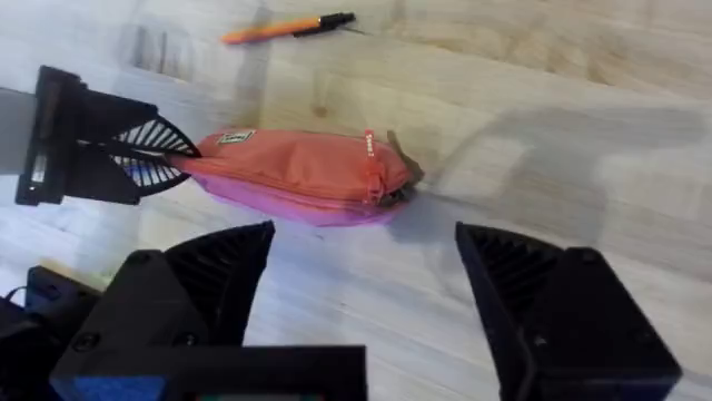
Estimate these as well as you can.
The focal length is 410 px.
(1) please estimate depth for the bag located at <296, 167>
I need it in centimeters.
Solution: 34.9 centimeters
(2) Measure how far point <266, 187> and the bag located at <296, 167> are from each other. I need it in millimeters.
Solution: 30 millimeters
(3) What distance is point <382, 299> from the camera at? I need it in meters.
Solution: 0.421 meters
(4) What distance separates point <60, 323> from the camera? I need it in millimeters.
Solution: 471 millimeters
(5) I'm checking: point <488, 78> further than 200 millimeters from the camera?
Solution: Yes
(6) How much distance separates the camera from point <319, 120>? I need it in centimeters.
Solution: 41.6 centimeters
